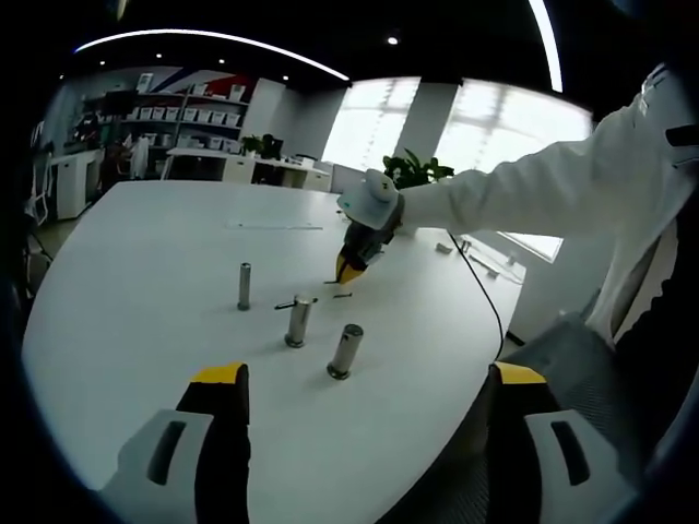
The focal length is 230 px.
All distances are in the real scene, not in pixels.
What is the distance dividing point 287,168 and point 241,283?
3.697 meters

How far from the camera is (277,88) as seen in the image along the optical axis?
397.6 cm

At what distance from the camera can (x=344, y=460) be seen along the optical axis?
0.478 feet

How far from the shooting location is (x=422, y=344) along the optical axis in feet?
1.095

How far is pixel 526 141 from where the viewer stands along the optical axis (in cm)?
178.6

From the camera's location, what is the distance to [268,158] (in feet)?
10.273

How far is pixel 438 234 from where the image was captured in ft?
4.398

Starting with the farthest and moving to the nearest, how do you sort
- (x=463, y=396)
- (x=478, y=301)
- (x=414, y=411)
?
1. (x=478, y=301)
2. (x=463, y=396)
3. (x=414, y=411)

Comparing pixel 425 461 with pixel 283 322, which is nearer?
pixel 425 461

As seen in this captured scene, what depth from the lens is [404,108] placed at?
9.416ft

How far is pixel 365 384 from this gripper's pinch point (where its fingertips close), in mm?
139

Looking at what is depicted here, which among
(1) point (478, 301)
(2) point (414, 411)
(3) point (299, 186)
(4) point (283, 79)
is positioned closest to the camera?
(2) point (414, 411)

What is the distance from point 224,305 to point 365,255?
0.224 meters

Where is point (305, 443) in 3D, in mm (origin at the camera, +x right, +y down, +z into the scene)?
(-51, 150, 150)

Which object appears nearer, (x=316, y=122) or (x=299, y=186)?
(x=299, y=186)

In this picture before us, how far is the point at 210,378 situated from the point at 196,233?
45.5 centimetres

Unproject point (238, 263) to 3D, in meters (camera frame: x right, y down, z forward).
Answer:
(-0.222, -0.005, 0.362)

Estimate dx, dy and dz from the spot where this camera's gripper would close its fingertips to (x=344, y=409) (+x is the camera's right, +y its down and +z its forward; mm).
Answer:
(-24, 82, 81)

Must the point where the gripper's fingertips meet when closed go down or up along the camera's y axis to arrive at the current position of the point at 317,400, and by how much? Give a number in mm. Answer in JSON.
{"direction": "down", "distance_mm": 72}

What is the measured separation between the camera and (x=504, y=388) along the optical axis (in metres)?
0.077

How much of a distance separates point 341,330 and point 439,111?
3133 millimetres

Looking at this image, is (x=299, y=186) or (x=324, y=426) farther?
(x=299, y=186)

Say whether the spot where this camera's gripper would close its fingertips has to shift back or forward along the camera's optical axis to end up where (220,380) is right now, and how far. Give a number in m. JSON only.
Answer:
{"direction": "back", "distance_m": 0.042}

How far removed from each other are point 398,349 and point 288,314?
15.8 cm

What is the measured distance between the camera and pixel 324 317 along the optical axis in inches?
12.64

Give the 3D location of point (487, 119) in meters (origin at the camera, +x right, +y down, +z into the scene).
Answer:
(1.436, -1.732, 2.040)

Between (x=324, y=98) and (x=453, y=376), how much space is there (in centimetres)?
548.9
